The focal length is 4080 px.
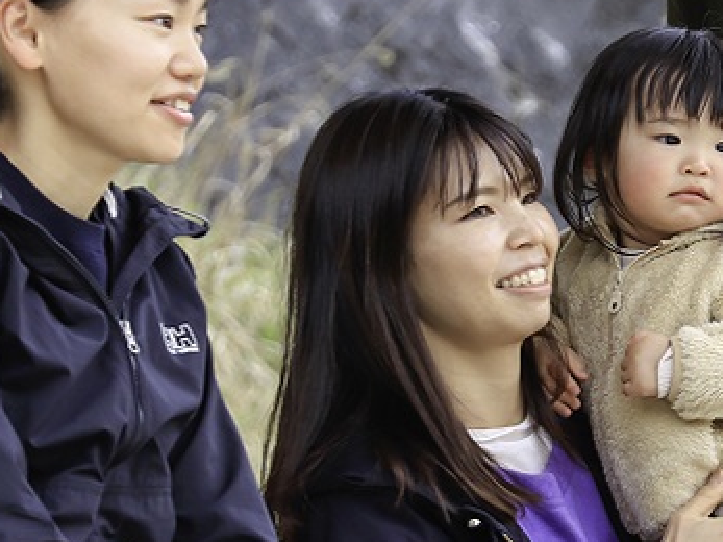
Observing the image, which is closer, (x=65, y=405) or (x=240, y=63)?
(x=65, y=405)

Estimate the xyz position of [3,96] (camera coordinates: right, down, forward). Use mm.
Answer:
(-407, -198, 4626)

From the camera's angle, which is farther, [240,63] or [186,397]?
[240,63]

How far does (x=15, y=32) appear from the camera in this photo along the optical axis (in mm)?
4517

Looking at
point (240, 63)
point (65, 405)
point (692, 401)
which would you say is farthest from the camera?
point (240, 63)

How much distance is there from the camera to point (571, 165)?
5.54 metres

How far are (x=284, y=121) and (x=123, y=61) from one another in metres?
11.3

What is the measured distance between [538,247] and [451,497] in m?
0.35

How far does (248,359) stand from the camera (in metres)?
12.9

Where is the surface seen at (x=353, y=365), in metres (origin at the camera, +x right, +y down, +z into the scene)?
(-0.01, 0.12, 5.20)

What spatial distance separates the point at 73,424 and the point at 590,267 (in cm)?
149

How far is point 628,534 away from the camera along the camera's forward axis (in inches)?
212

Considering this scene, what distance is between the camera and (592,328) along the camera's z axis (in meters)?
5.44

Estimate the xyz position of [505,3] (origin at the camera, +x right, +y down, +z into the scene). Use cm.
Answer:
(61, -114, 1732)

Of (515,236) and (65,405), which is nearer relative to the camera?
(65,405)

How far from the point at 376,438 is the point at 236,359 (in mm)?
7639

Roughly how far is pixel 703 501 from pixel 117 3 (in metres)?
1.14

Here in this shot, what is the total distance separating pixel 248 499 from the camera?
466 centimetres

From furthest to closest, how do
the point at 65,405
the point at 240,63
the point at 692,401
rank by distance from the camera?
the point at 240,63 → the point at 692,401 → the point at 65,405

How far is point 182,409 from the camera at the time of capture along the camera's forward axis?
449cm

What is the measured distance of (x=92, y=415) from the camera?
417 centimetres

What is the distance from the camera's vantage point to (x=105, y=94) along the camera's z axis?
4464 millimetres

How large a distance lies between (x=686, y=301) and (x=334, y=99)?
10.8 m
